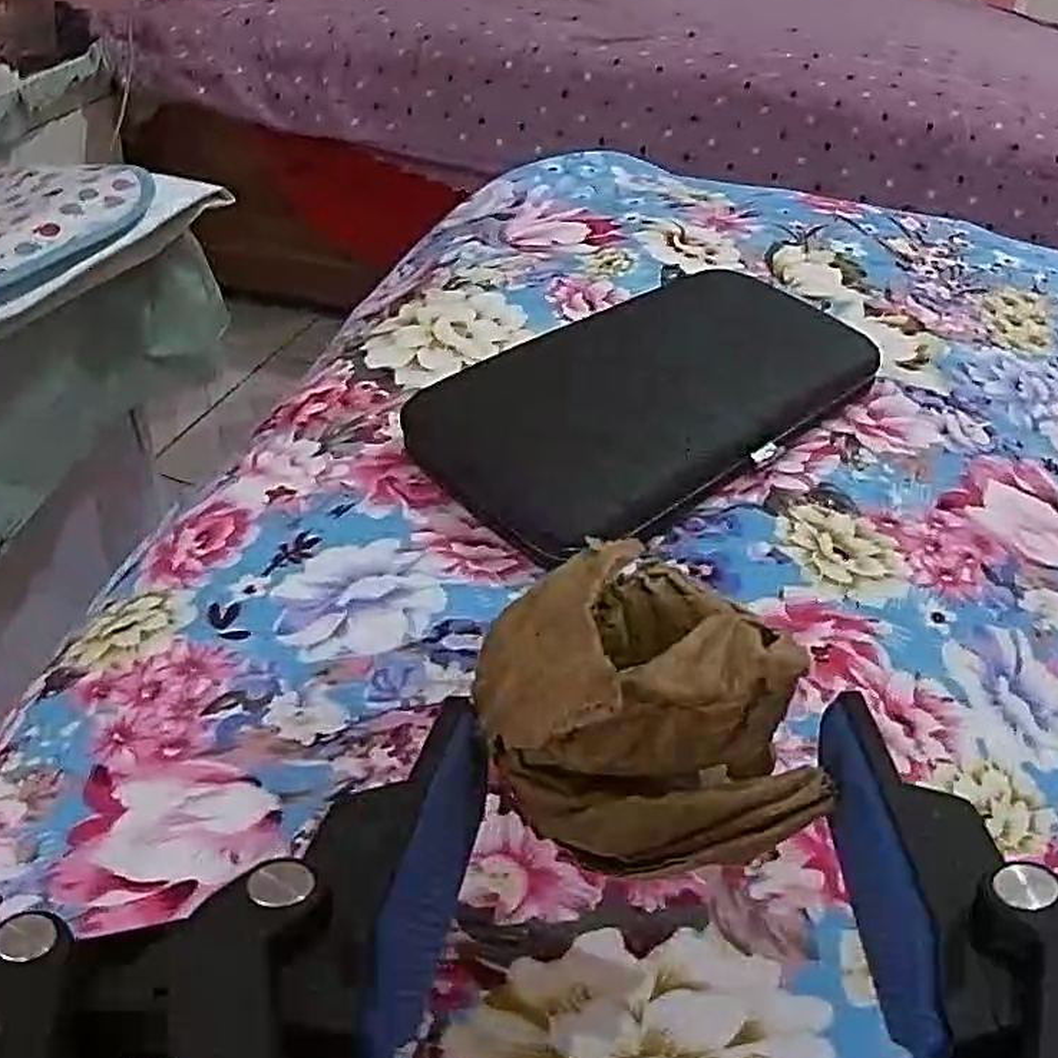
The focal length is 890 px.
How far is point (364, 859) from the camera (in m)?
0.078
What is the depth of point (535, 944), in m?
0.146
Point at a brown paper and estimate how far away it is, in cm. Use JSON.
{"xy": [630, 698], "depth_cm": 10.4}
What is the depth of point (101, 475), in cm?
58.2
